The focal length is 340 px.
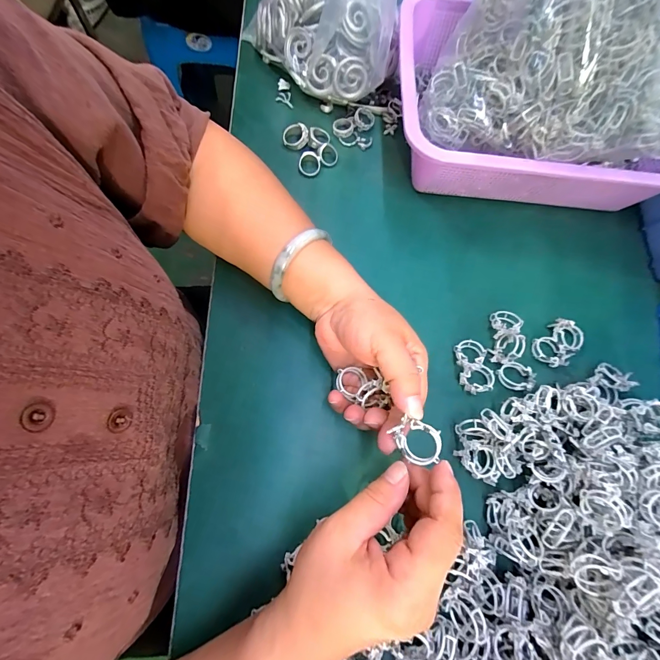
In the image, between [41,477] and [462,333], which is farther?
[462,333]

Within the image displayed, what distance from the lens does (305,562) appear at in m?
0.18

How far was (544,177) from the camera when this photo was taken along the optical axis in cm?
30.2

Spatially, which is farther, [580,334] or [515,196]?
[515,196]

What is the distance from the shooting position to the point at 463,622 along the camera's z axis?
23.8 centimetres

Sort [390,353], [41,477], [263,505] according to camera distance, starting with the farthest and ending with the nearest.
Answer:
[263,505] > [390,353] > [41,477]

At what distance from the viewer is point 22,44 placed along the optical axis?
15.8cm

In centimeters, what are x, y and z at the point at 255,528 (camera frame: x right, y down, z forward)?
(-5.8, 15.4, 26.1)

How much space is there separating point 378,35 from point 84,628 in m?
0.51

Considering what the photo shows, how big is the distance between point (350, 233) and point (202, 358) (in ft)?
0.65

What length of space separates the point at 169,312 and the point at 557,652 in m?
0.33

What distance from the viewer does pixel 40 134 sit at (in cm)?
16.2

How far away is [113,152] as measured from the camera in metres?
0.21

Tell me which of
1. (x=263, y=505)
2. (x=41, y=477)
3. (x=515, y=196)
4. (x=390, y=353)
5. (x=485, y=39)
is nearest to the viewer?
(x=41, y=477)

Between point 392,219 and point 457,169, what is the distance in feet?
0.27

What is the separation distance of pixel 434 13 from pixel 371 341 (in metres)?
0.39

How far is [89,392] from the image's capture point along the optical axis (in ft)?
0.57

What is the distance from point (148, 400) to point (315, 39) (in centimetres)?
40.5

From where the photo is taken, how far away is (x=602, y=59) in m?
0.26

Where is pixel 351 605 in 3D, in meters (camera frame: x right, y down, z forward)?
(0.010, 0.134, 0.162)

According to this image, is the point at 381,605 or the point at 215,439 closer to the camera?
the point at 381,605

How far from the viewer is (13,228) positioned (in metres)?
0.15

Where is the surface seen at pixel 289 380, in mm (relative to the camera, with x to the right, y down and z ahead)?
(-36, 45, 296)
